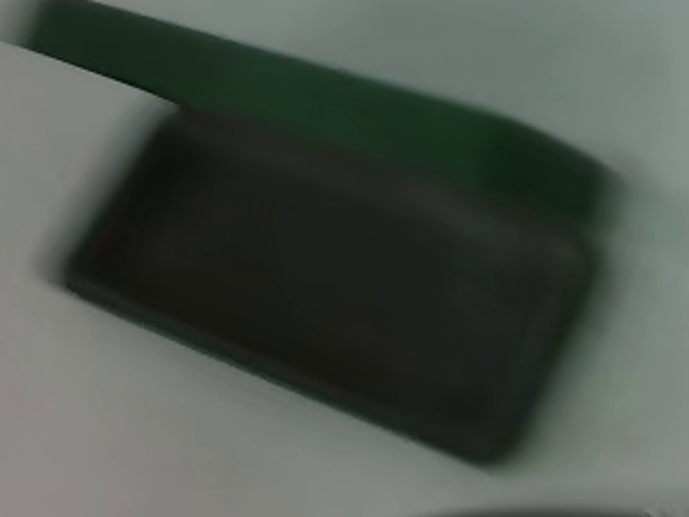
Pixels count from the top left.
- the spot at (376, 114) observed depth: 306 millimeters
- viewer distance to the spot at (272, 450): 389 millimeters
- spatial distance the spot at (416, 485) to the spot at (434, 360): 33 millimeters
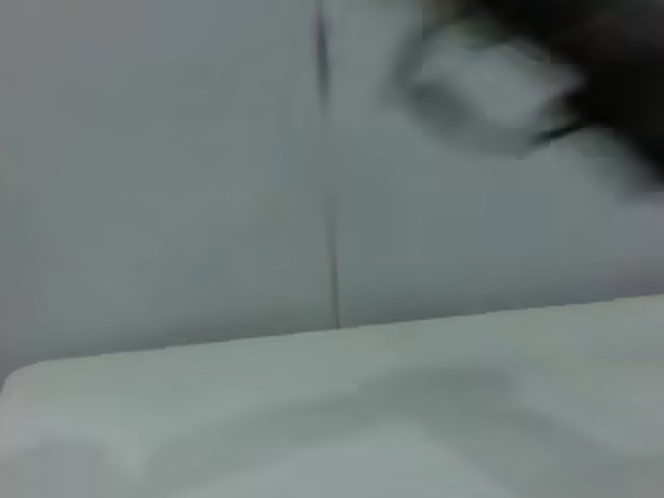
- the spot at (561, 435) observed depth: 605 millimeters
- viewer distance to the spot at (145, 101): 729 millimeters
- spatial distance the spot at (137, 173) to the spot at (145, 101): 44 millimeters
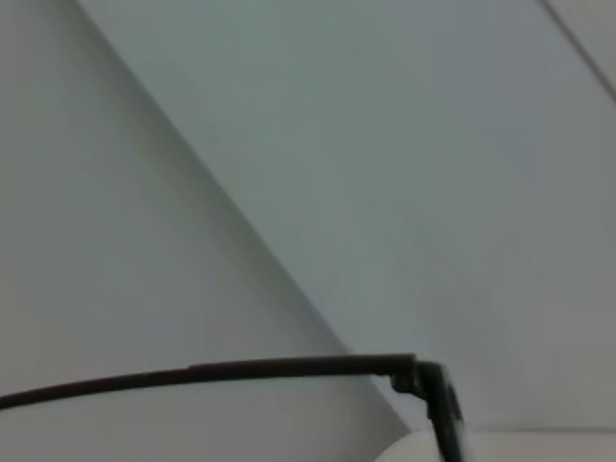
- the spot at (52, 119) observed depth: 747 millimeters
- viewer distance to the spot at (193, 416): 771 millimeters
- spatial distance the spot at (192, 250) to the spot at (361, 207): 140 millimeters
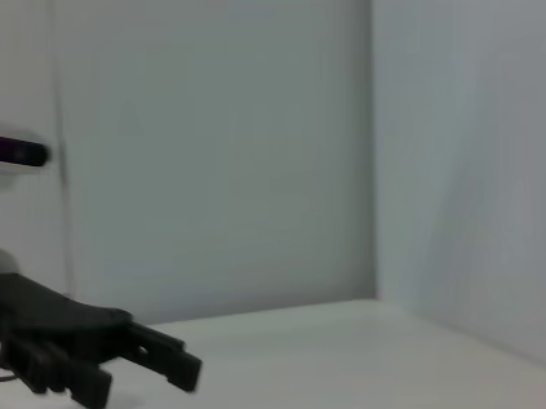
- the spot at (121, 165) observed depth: 806 millimeters
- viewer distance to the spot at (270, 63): 866 millimeters
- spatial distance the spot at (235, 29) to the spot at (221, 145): 126 millimeters
